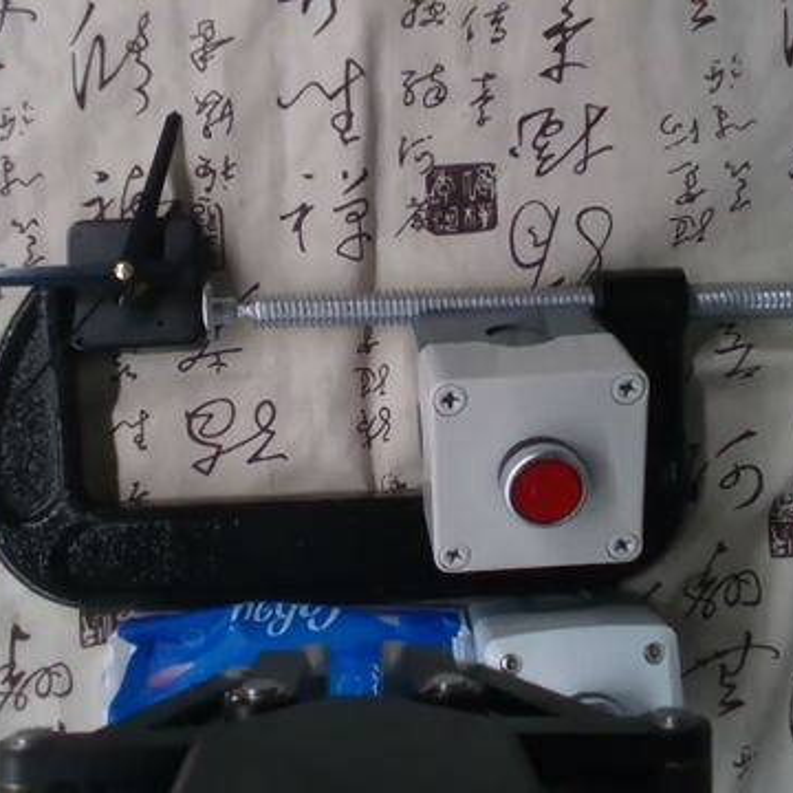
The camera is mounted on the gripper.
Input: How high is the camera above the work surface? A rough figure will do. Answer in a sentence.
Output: The lens's height over the work surface is 420 millimetres.
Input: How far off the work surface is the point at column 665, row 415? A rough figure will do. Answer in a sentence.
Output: The point at column 665, row 415 is 21 millimetres above the work surface.
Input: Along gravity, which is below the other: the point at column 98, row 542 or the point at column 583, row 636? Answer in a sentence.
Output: The one that's lower is the point at column 98, row 542.
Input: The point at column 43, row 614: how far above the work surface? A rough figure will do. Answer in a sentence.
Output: Measured up from the work surface, the point at column 43, row 614 is at 0 millimetres.
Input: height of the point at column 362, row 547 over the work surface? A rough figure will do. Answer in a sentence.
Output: Measured up from the work surface, the point at column 362, row 547 is at 20 millimetres.
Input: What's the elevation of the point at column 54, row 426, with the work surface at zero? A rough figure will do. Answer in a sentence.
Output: Measured up from the work surface, the point at column 54, row 426 is at 15 millimetres.
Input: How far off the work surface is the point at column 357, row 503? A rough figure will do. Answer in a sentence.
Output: Relative to the work surface, the height of the point at column 357, row 503 is 18 millimetres.
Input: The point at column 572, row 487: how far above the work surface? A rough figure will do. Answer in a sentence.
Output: The point at column 572, row 487 is 98 millimetres above the work surface.
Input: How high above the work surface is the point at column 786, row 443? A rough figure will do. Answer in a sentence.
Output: Relative to the work surface, the height of the point at column 786, row 443 is 0 millimetres.
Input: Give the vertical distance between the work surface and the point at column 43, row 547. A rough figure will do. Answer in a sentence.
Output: The point at column 43, row 547 is 15 millimetres above the work surface.
